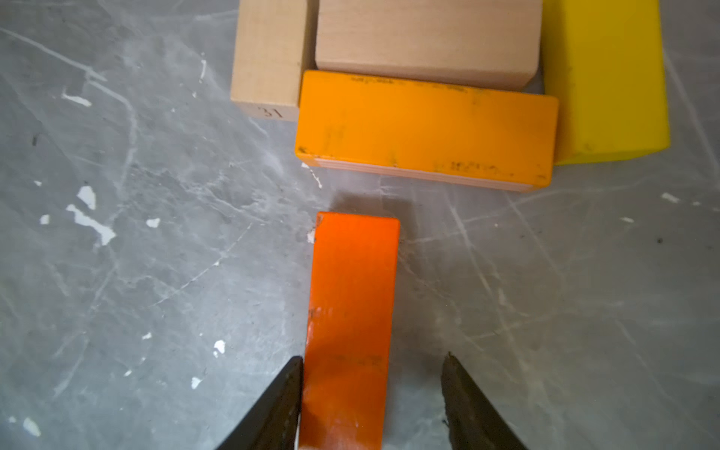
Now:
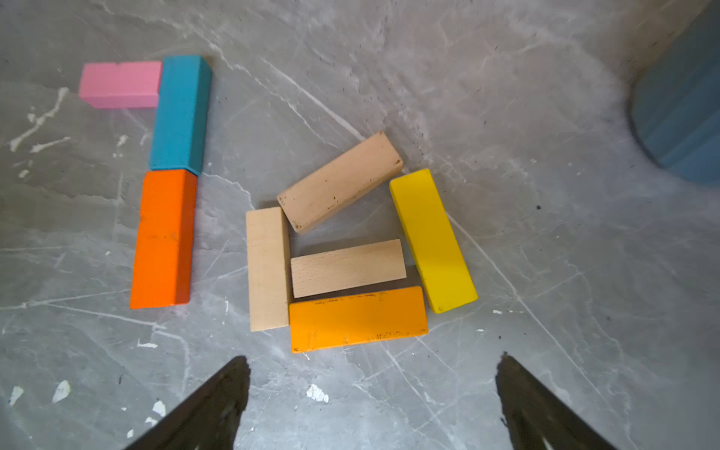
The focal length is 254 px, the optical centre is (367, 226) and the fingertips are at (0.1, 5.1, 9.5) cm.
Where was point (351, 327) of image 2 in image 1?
[408, 137]
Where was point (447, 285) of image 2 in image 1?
[615, 108]
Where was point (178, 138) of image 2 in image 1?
out of view
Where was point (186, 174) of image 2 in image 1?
out of view
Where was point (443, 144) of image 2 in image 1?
out of view
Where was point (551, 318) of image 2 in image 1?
out of view
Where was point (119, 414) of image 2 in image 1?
[30, 188]
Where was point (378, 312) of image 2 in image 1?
[465, 123]
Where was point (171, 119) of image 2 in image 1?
out of view
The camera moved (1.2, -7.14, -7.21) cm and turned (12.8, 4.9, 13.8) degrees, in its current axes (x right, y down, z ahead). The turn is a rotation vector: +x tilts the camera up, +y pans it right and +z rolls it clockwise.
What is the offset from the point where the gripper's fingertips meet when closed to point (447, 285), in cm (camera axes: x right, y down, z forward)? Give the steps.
In image 1: (615, 108)
Lens distortion: small
Corrected for the turn = (615, 108) rotated by (-12.8, -4.9, -13.8) degrees = (534, 133)
Shift in y = 133 − 285 = -152 px
Pixels from centre = 133 − 226 = -93 px
Depth = (focal length × move down − pixels from centre × move ahead) ÷ shift = (254 × (-7.14) − (-93) × (-7.21)) ÷ (-152) = (-1813.56 − 670.53) ÷ (-152) = -2484.09 ÷ (-152) = 16.3 cm
Right of the camera ≈ 5.1 cm
Down from the camera ≈ 3.5 cm
From the fingertips = (right, down, depth) − fingertips = (5.1, 3.5, 16.3) − (0.1, 5.1, 9.5) = (5.0, -1.6, 6.8) cm
Between the fingers? no
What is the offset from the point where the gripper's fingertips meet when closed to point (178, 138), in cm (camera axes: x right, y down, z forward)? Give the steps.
In image 1: out of view, so can't triangulate
Depth by eye ≈ 19.1 cm
Right of the camera ≈ -14.3 cm
Down from the camera ≈ -6.2 cm
From the fingertips = (right, down, depth) − fingertips = (-14.3, -6.2, 19.1) − (0.1, 5.1, 9.5) = (-14.4, -11.3, 9.6) cm
Between the fingers? no
